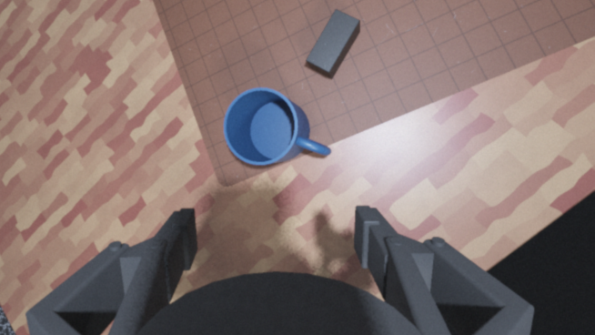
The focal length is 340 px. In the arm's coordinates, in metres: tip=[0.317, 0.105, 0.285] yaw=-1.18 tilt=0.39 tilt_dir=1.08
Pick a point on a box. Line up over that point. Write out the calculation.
Box: pixel (334, 44)
Spot straight below the gripper: (329, 178)
Error right in the image ≈ 0.014 m
Error up in the image ≈ 0.161 m
Image right, in the arm's axes = (cos(yaw), sin(yaw)) = (cos(-1.18), sin(-1.18)) = (0.381, -0.925)
Image up, in the arm's axes = (-sin(yaw), cos(yaw)) = (0.925, 0.381)
Move = error right · image right + error up · image up = 0.014 · (0.381, -0.925) + 0.161 · (0.925, 0.381) = (0.154, 0.048) m
Goal = tip + move = (0.317, 0.105) + (0.154, 0.048) = (0.471, 0.153) m
Length of the move = √(0.154² + 0.048²) = 0.161 m
Lined up already (within 0.02 m)? 0.161 ≥ 0.02, so no
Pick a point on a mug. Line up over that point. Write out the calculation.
Mug: pixel (267, 128)
Spot straight below the gripper: (329, 178)
Error right in the image ≈ -0.080 m
Error up in the image ≈ 0.065 m
Image right, in the arm's axes = (cos(yaw), sin(yaw)) = (cos(-1.18), sin(-1.18)) = (0.381, -0.925)
Image up, in the arm's axes = (-sin(yaw), cos(yaw)) = (0.925, 0.381)
Move = error right · image right + error up · image up = -0.080 · (0.381, -0.925) + 0.065 · (0.925, 0.381) = (0.030, 0.099) m
Goal = tip + move = (0.317, 0.105) + (0.030, 0.099) = (0.347, 0.204) m
Length of the move = √(0.030² + 0.099²) = 0.103 m
Lined up already (within 0.02 m)? 0.103 ≥ 0.02, so no
